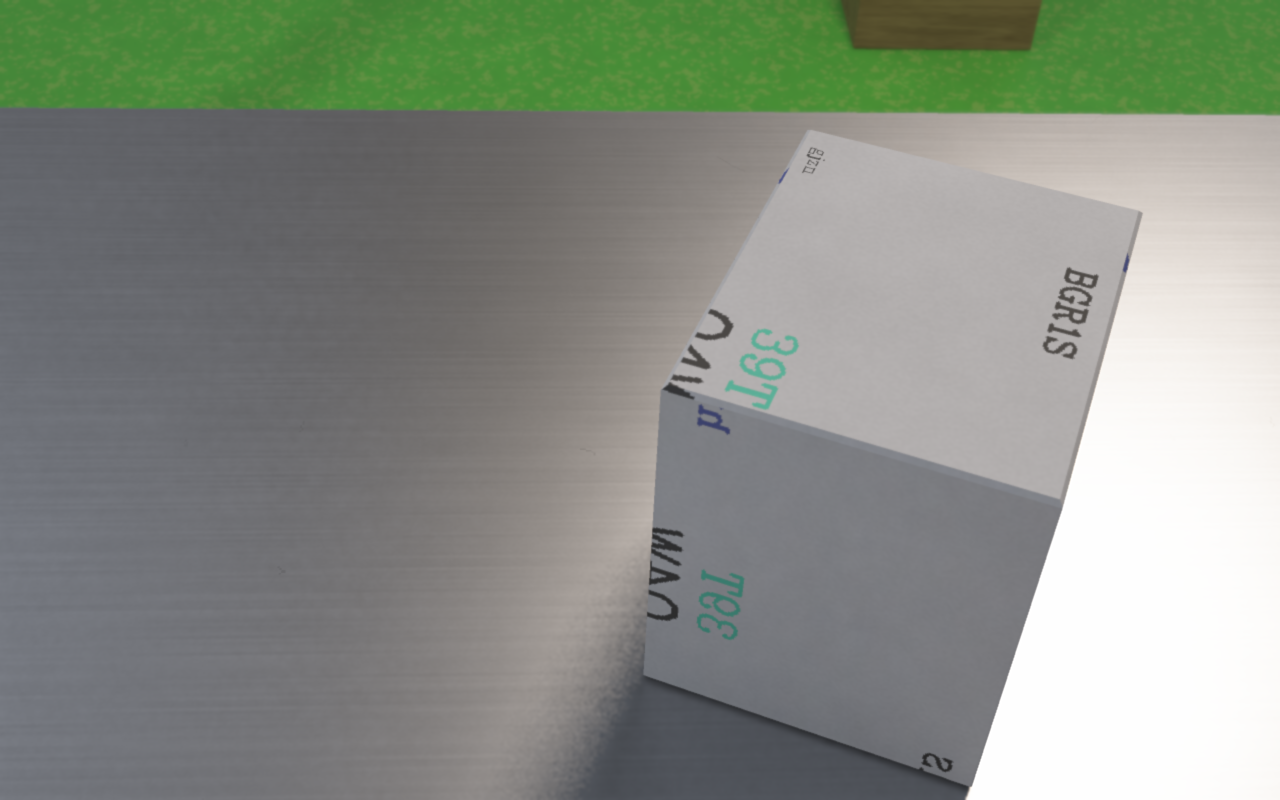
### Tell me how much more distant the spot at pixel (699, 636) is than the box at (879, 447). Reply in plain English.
The camera's distance to the spot at pixel (699, 636) is greater than its distance to the box at (879, 447) by 1.7 inches.

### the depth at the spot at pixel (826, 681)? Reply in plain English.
Along the camera's viewing axis, the spot at pixel (826, 681) is 10.3 inches out.

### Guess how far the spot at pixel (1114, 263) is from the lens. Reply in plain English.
The spot at pixel (1114, 263) has a depth from the camera of 10.1 inches.

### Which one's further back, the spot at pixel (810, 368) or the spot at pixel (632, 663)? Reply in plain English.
Comparing how far the spot at pixel (810, 368) and the spot at pixel (632, 663) are from the camera, the farther is the spot at pixel (632, 663).

